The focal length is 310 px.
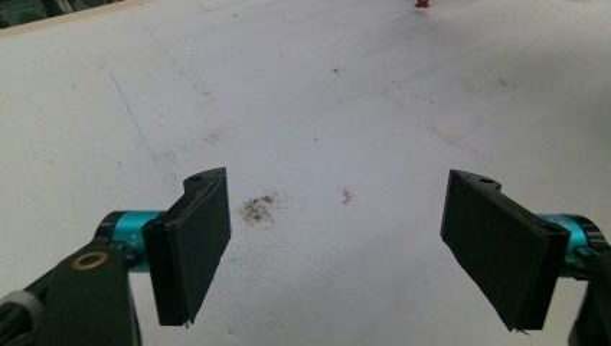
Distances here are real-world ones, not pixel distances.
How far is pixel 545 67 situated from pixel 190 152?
0.34m

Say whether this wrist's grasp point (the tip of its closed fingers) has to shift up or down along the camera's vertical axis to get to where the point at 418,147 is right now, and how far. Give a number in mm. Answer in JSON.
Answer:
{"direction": "up", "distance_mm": 26}

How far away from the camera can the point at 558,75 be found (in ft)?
0.97

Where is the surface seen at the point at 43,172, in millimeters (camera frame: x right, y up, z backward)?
(-180, 1, -213)

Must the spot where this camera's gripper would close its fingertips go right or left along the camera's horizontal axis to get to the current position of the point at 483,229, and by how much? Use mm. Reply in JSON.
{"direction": "right", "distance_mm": 38}

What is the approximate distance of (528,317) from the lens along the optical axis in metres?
0.07

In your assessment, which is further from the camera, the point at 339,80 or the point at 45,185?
the point at 339,80

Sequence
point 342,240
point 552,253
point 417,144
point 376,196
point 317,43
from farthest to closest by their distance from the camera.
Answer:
point 317,43
point 417,144
point 376,196
point 342,240
point 552,253

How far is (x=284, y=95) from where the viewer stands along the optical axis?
27.4cm

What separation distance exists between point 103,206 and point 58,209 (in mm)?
27

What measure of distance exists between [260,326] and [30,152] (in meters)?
0.21

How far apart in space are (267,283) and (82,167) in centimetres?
15.8

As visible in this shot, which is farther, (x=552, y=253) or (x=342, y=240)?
(x=342, y=240)

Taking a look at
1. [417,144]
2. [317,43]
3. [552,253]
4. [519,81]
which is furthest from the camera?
[317,43]

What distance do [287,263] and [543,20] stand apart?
17.44 inches

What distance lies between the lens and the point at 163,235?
0.07 metres

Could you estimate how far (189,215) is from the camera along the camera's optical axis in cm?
7.4

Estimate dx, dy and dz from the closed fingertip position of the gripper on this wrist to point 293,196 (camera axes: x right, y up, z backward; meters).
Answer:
(-0.017, -0.007, -0.085)

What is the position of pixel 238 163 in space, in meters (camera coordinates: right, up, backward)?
(-0.047, 0.007, -0.218)

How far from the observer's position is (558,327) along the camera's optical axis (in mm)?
146

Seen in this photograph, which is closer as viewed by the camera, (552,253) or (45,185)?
(552,253)

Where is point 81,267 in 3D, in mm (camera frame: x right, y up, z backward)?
(-45, -19, -62)

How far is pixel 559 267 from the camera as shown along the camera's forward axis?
2.60 inches

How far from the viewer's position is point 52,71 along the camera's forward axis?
11.92 inches

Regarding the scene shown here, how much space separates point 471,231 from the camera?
8.8cm

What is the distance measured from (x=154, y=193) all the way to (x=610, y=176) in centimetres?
30.3

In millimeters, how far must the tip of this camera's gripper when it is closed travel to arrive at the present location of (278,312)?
75
